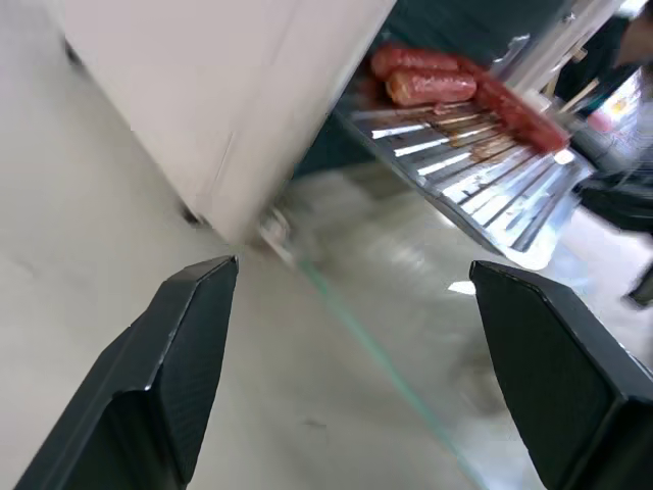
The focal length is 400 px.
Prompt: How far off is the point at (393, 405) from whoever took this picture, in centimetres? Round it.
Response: 18 centimetres.

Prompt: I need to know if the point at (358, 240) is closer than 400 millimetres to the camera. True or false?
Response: true

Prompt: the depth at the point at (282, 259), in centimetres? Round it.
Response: 20 centimetres or so.

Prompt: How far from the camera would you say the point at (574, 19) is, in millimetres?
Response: About 308 millimetres from the camera.

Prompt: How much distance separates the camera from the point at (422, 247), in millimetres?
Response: It's about 265 millimetres away.

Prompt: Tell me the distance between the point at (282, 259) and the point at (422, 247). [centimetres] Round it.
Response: About 11 centimetres apart.

